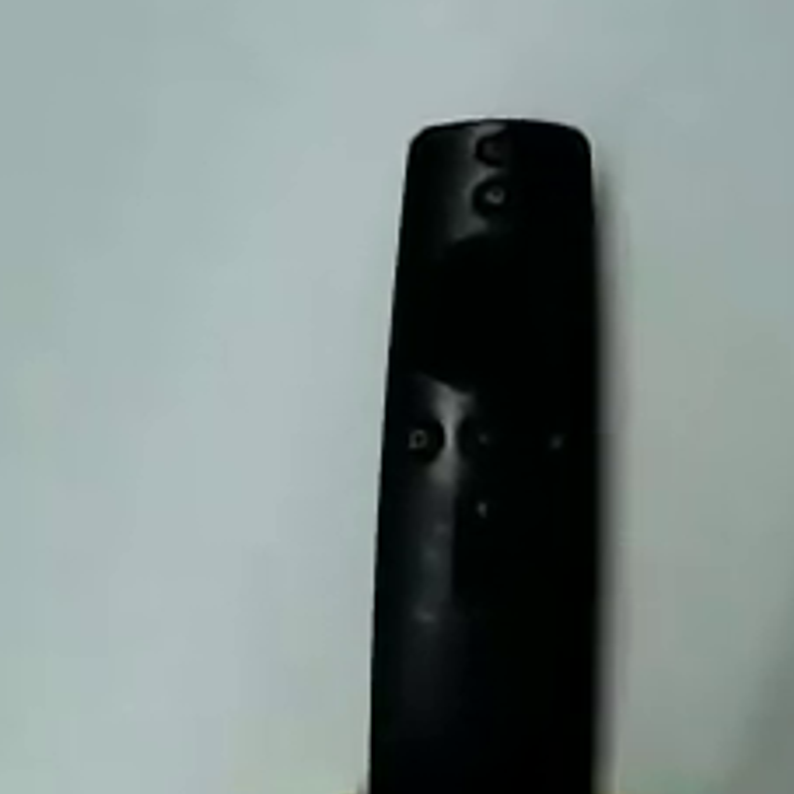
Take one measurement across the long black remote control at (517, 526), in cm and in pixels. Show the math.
Real size ~ 3.5 cm
Opposite edges: (379, 526), (596, 526)
Size in pixels = 596 - 379 = 217 px
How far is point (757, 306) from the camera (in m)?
0.15
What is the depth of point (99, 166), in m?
0.16
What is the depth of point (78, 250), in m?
0.16
